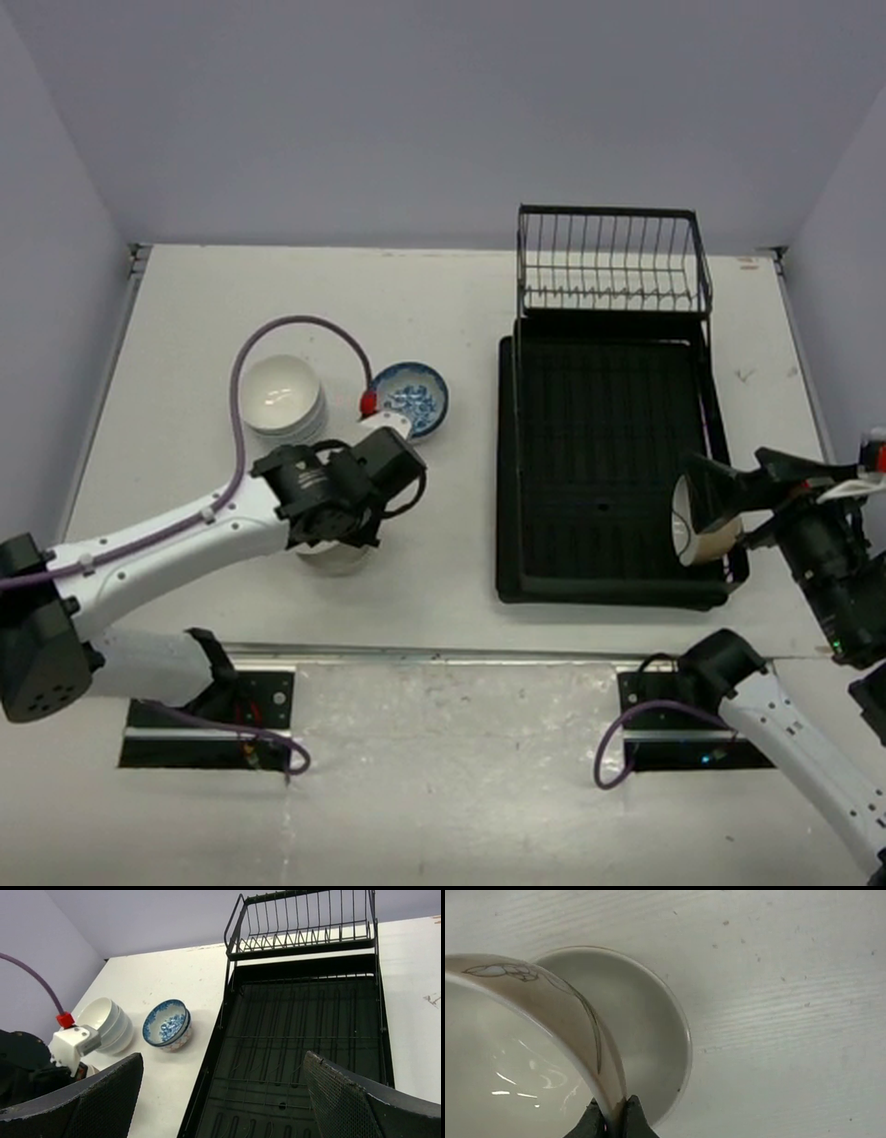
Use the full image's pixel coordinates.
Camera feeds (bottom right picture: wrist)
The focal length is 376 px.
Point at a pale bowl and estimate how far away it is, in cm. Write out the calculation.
Location: (653, 1023)
Edge pixels: (582, 947), (682, 1088)
Size in the image = √((682 - 582)² + (1088 - 947)²) = 173 px
Real size ≈ 12.0 cm
Distance from the camera = focal length · real size / size in the image = 376 · 12.0 / 173 = 26.1 cm
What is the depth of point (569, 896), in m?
0.241
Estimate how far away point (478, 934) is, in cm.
25.5
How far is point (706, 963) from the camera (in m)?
0.244
